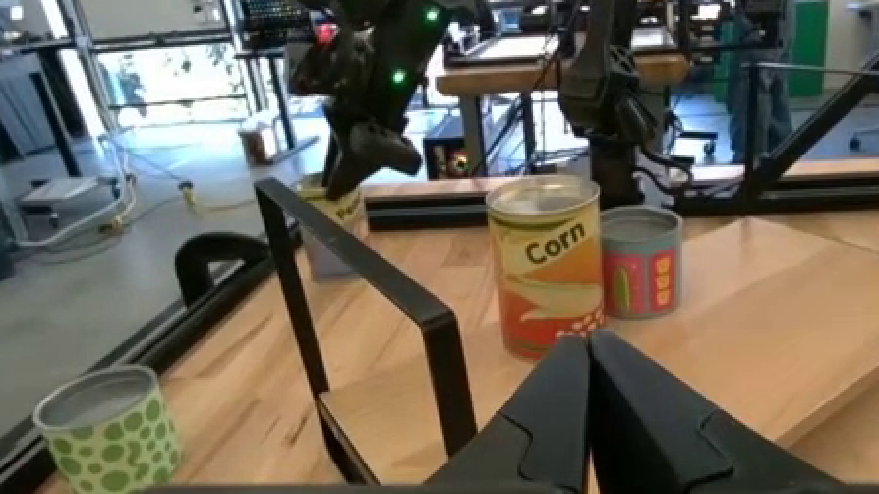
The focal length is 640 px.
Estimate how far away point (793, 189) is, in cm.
69.2
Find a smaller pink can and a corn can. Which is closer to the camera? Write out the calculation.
Smaller pink can: pixel (640, 262), depth ≈ 42.0 cm
Corn can: pixel (547, 262), depth ≈ 37.0 cm
Comparison: 37.0 < 42.0
Answer: corn can
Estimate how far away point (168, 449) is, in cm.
39.1
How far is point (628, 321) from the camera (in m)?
0.425
